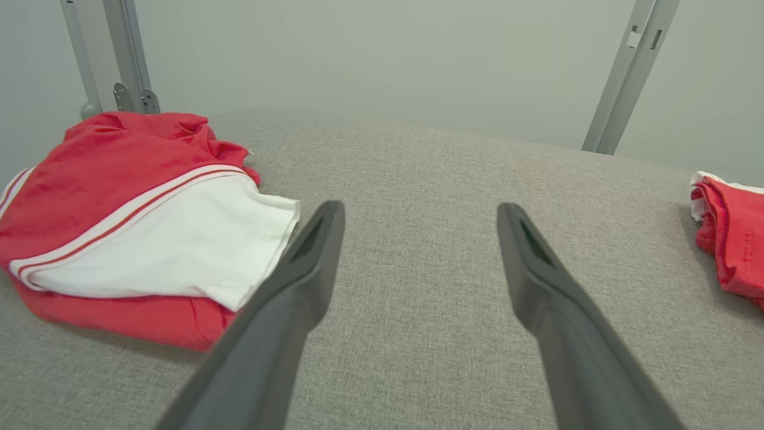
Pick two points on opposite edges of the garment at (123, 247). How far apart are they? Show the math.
Real span ≈ 16.8 cm
Edge pixels: (63, 322), (214, 135)
Span in pixels = √((214 − 63)² + (322 − 135)²) = 240 px
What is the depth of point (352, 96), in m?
0.81
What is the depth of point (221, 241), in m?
0.25
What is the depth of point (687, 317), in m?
0.25
